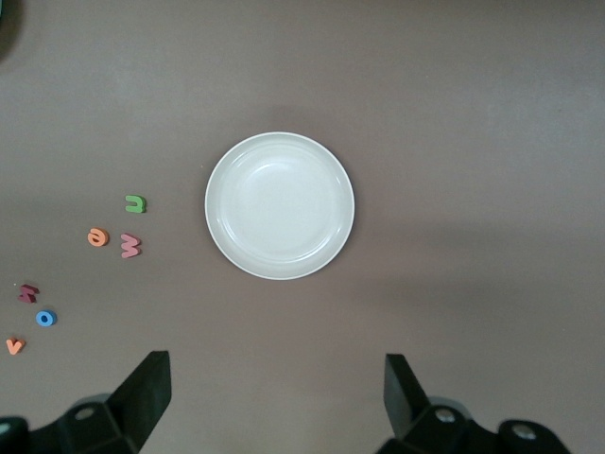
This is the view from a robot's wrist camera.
how far in front of the tool tip is the beige plate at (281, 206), along the approach
Options: 180 mm | 684 mm | 351 mm | 1333 mm
=> 351 mm
What vertical jog, in the gripper's own frame, puts the fingertips in line with the beige plate?
Options: up: 50 mm | down: 50 mm
=> up: 50 mm
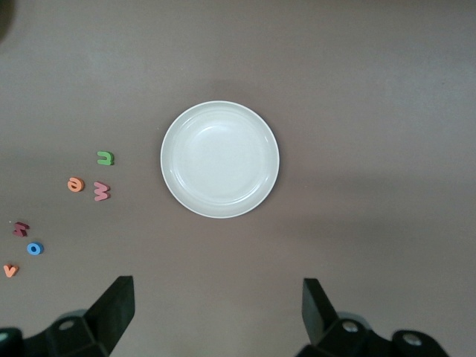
how far in front of the tool tip is the beige plate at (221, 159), along the approach
Options: 1588 mm | 162 mm | 346 mm | 742 mm
=> 346 mm
What vertical jog, in the gripper's own frame, puts the fingertips in line with the beige plate?
Options: up: 55 mm | down: 55 mm
=> up: 55 mm
